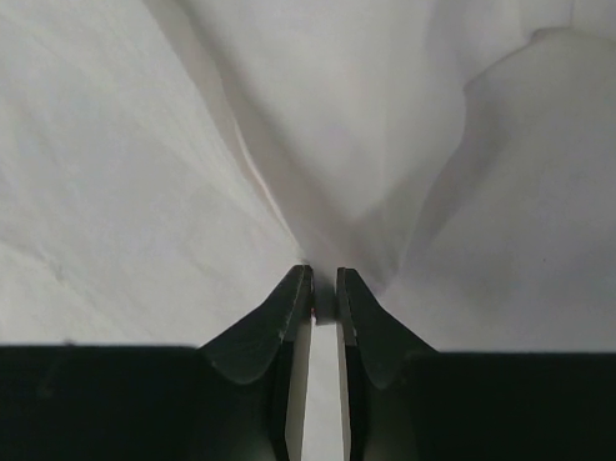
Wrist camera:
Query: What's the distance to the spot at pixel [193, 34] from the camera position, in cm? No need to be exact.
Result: 16 cm
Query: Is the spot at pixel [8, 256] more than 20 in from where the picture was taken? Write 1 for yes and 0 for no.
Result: 0
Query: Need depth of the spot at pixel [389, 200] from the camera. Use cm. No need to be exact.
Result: 15 cm
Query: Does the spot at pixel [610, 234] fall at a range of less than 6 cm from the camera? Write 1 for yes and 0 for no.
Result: 0
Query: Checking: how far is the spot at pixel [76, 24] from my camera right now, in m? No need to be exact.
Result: 0.19 m
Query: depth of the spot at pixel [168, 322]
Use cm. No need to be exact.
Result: 22 cm
